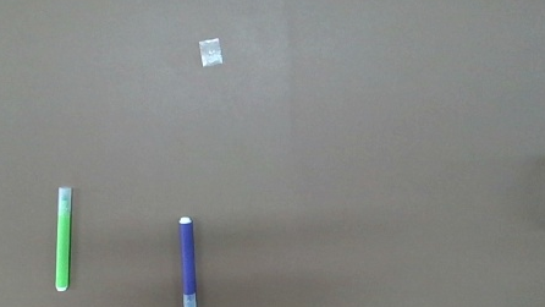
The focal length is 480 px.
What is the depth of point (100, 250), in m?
0.598
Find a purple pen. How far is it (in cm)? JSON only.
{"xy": [187, 270], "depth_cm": 59.0}
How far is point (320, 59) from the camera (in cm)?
55.5
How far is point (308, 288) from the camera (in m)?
0.592
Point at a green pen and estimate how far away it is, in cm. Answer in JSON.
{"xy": [64, 240], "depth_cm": 59.1}
